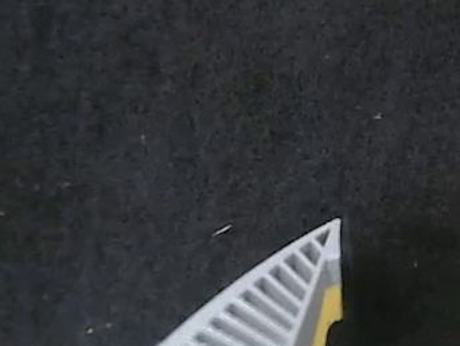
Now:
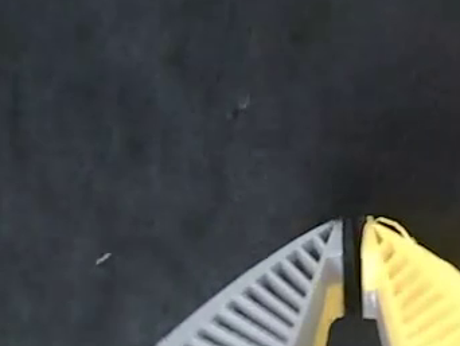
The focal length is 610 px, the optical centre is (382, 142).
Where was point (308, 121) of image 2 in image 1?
[432, 132]
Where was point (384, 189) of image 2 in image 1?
out of view
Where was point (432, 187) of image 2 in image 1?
out of view
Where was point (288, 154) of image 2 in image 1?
[410, 155]
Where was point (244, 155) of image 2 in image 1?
[375, 150]
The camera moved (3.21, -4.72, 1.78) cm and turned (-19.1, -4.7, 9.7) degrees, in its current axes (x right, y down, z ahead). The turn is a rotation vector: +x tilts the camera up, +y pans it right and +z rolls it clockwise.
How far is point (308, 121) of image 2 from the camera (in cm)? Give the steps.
In image 1: (432, 132)
Lens distortion: small
Without the rotation = (432, 132) rotated by (19.1, 4.7, -9.7) degrees = (467, -95)
Parallax in y = -95 − 121 = -216 px
Pixels from centre = -95 − 142 = -237 px
Depth = (focal length × move down − pixels from centre × move ahead) ÷ parallax = (610 × (-4.72) − (-237) × 1.78) ÷ (-216) = (-2879.2 − (-421.86)) ÷ (-216) = -2457.34 ÷ (-216) = 11.4 cm
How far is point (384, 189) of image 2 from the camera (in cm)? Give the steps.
In image 1: out of view, so can't triangulate
Depth ≈ 11.7 cm
